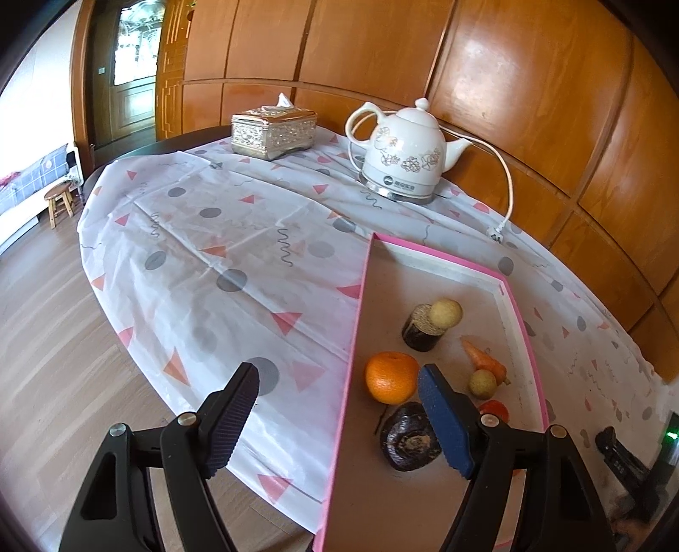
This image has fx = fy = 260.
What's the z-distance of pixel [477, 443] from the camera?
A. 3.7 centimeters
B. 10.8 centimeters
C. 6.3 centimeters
C.
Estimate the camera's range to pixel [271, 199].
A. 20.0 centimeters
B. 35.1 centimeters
B.
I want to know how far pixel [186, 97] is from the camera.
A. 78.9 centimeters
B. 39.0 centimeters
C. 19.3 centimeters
A.
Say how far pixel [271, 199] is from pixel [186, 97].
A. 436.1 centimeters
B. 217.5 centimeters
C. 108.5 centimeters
C.
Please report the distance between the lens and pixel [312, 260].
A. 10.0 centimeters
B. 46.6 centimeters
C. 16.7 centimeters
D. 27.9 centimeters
D.
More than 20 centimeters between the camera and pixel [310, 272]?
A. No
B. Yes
B.
